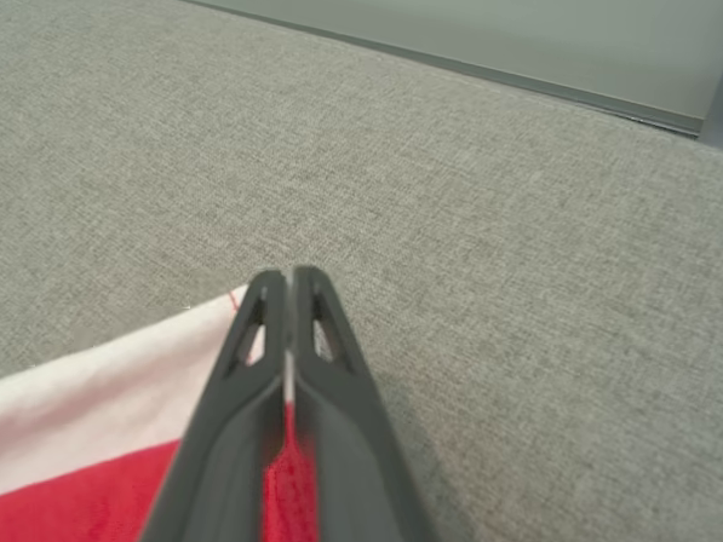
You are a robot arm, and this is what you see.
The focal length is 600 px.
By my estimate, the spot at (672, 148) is 17.3 centimeters from the camera.
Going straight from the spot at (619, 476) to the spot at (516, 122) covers 10.1 centimeters.
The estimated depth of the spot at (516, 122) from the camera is 18.4 centimeters.
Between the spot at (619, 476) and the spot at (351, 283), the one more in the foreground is the spot at (619, 476).
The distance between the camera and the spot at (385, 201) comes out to 17.1 centimeters.
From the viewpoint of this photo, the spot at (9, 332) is 16.2 centimeters away.
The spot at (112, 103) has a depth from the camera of 20.7 centimeters.
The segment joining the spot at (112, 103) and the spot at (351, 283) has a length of 12.1 centimeters.
